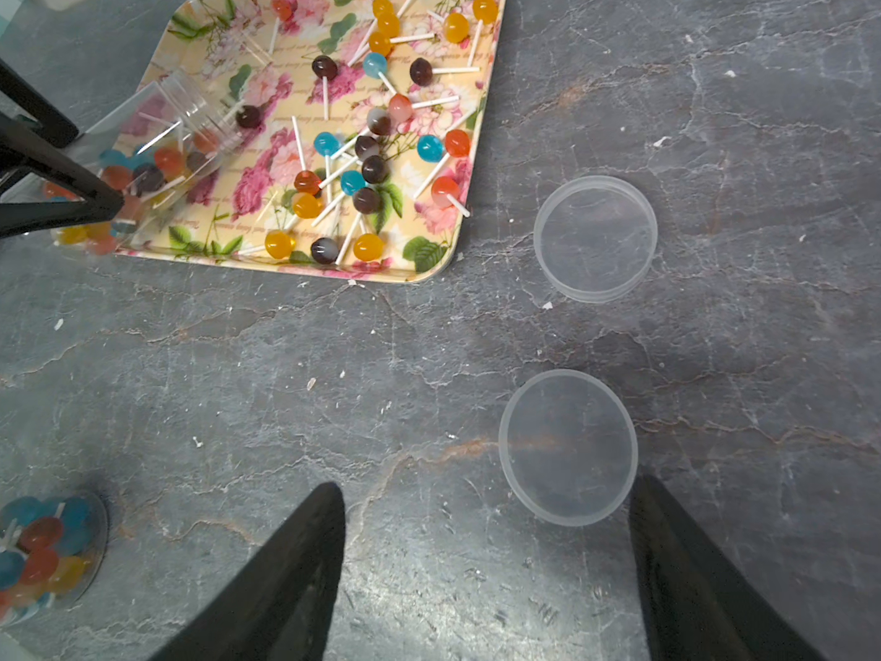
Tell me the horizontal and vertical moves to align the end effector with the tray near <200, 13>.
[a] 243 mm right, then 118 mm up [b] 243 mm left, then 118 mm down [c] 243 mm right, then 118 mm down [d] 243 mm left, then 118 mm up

d

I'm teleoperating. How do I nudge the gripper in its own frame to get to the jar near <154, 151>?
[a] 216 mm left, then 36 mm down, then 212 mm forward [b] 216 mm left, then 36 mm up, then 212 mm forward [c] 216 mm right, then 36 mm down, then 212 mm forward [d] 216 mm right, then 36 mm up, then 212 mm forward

b

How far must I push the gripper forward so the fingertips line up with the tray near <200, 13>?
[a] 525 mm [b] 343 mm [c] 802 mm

b

